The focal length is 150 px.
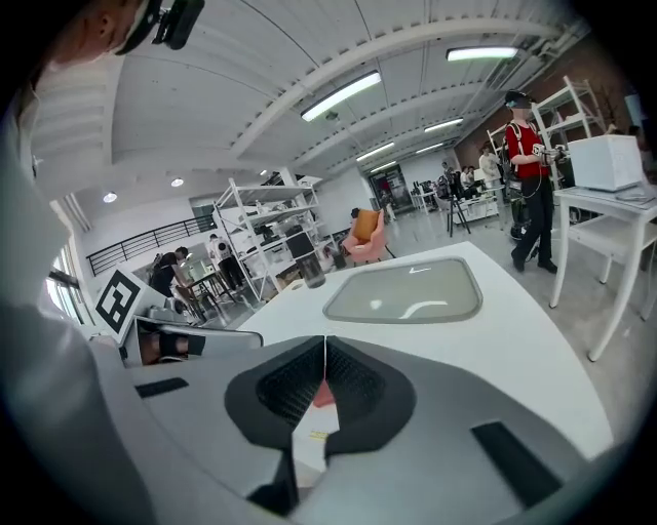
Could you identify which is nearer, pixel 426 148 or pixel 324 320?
pixel 324 320

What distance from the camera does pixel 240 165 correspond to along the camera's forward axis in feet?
8.261

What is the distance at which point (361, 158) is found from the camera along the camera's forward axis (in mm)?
4296

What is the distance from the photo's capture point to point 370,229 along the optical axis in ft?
8.160

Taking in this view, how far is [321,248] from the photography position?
389.9 centimetres

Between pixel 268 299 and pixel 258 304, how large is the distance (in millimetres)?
210

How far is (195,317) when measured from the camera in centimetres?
277.0

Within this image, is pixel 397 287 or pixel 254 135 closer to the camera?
pixel 397 287

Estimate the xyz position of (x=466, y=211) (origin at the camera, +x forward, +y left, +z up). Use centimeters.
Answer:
(251.9, -290.8, 98.6)

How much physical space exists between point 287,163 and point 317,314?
4.247m

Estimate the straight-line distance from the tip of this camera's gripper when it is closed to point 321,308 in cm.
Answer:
36.2

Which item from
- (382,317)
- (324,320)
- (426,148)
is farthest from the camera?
(426,148)

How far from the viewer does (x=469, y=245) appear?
408mm

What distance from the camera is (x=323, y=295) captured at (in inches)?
20.75

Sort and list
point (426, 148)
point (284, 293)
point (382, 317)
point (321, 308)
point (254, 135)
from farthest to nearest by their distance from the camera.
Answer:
point (426, 148), point (254, 135), point (284, 293), point (321, 308), point (382, 317)

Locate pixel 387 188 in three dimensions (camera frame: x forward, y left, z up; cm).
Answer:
(498.9, -212.5, 249.8)

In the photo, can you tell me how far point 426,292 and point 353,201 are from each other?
17.339 ft

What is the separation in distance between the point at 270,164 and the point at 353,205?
3035mm

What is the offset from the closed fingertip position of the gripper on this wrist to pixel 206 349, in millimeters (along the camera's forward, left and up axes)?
(14, 115, -39)

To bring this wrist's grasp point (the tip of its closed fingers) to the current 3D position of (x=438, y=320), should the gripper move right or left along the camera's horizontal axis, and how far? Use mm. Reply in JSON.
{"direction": "right", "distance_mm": 205}

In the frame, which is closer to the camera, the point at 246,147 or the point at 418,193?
the point at 246,147

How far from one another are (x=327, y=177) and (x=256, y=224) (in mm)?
3769

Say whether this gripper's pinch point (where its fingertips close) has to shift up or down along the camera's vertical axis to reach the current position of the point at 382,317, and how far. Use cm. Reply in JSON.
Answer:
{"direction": "down", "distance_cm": 7.2}

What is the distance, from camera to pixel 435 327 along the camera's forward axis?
22.2 cm

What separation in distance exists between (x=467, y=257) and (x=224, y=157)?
3.400 m

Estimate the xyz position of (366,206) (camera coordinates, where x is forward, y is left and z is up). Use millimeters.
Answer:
(5016, -1346, 1774)

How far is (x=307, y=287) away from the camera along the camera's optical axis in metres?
0.664
